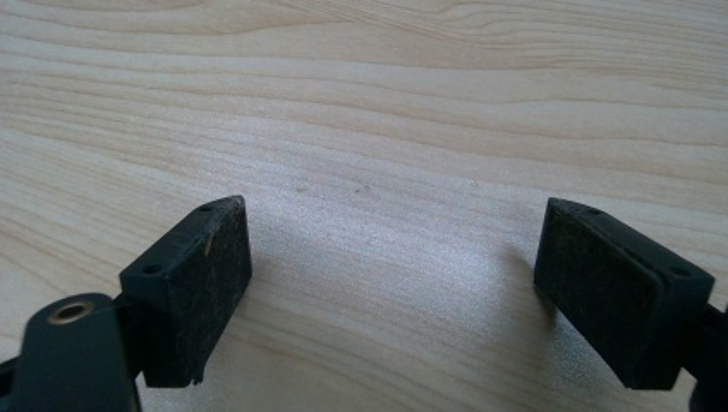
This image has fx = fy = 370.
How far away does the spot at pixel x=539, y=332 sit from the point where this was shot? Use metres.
Its depth is about 0.101 metres.
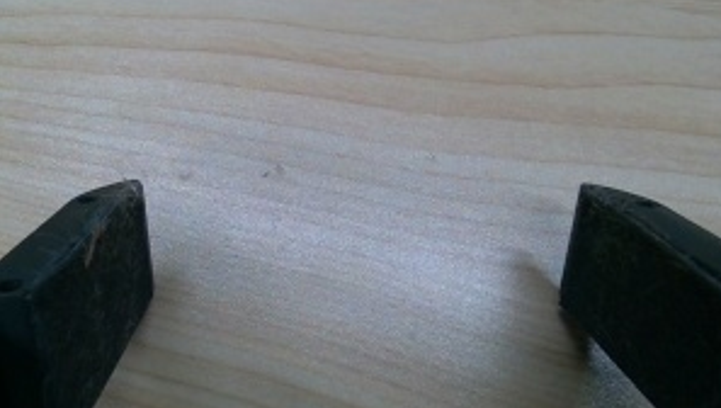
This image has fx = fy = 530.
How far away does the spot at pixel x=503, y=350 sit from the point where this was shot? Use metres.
Its depth is about 0.106 metres.
